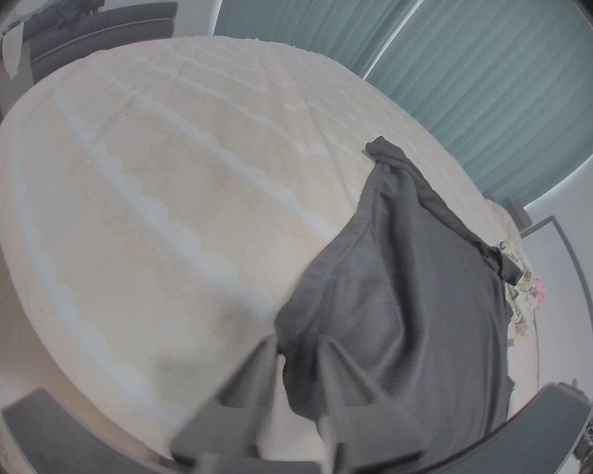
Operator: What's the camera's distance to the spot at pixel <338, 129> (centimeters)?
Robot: 25.2
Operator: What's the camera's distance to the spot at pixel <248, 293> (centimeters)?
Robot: 9.9
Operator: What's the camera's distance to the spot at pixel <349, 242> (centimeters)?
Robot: 13.8
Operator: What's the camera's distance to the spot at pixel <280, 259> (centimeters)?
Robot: 11.7
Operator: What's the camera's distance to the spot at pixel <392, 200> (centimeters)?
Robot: 19.0
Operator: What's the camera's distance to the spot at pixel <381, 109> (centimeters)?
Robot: 50.8
